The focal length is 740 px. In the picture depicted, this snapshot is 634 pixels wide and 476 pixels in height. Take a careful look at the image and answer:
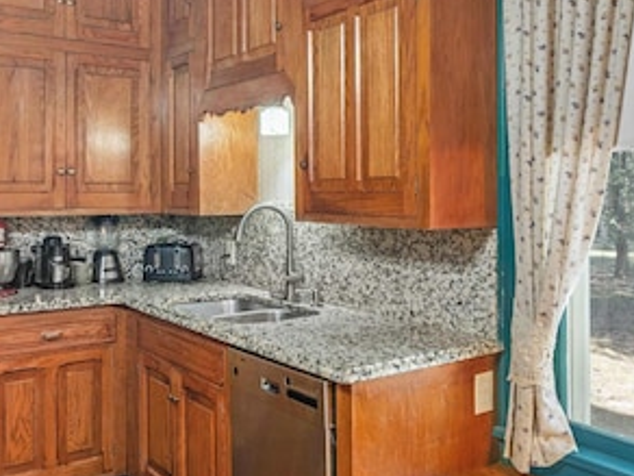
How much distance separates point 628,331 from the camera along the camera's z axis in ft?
6.83

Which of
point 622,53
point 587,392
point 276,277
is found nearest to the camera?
point 622,53

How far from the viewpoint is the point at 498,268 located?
92.5 inches

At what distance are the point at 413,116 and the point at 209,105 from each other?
1.36m

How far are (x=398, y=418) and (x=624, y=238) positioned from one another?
2.66 feet

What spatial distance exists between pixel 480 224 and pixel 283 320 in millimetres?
995

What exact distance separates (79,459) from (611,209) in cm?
252

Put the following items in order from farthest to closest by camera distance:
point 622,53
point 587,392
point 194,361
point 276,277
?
point 276,277 > point 194,361 > point 587,392 > point 622,53

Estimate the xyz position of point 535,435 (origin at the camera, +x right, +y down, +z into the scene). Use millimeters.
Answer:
(625, 562, 2170)

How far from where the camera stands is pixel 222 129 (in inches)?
139

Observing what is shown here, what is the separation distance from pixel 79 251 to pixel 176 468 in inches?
56.9

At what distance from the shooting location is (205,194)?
349cm

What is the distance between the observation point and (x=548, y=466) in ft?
7.16

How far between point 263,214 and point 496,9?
5.34ft

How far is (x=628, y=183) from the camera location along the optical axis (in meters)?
2.04

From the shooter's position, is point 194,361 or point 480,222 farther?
point 194,361

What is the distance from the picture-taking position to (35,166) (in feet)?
11.4

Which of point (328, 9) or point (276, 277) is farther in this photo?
point (276, 277)

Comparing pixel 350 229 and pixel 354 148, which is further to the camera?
pixel 350 229

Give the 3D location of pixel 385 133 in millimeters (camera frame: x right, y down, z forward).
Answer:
(212, -327, 2285)

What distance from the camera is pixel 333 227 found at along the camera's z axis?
10.0 feet

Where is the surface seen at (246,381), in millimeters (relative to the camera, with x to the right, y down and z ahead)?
(-235, 470, 2487)

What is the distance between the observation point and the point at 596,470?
2.07 meters
